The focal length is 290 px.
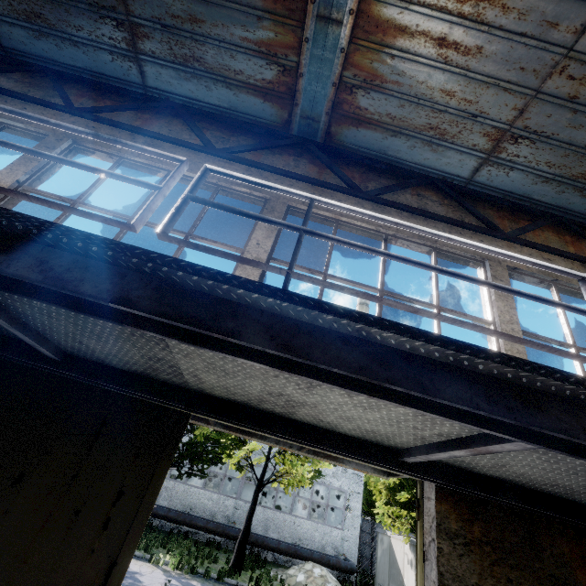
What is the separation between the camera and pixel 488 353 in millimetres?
1229

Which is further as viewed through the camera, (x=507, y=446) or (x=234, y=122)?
(x=234, y=122)

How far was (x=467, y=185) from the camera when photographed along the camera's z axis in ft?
20.8

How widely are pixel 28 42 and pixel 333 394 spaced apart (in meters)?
9.12

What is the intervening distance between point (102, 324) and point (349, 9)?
5804mm

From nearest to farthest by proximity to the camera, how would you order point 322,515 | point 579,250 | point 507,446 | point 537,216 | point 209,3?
point 507,446 → point 209,3 → point 579,250 → point 537,216 → point 322,515

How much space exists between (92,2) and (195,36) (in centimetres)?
191

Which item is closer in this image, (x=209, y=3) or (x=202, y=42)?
(x=209, y=3)

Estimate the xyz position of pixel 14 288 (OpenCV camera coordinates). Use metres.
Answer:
(-1.32, -0.02, 1.38)

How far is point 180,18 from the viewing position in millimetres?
5184

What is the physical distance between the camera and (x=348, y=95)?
5570mm

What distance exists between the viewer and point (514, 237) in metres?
5.66

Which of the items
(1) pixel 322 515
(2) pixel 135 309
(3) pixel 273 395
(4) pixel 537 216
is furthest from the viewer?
(1) pixel 322 515

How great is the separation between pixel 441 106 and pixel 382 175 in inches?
58.8

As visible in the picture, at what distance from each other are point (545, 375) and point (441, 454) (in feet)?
4.84

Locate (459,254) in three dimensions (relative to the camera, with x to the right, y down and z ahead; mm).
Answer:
(3038, -711, 5355)

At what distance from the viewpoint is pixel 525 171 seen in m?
5.84

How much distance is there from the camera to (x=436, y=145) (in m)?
5.87

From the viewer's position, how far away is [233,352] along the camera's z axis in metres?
1.38

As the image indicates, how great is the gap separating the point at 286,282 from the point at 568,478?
2905 mm

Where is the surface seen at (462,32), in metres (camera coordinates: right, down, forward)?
(2.61, -4.00, 4.50)

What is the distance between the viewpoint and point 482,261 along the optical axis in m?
5.35

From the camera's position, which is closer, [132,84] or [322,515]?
[132,84]
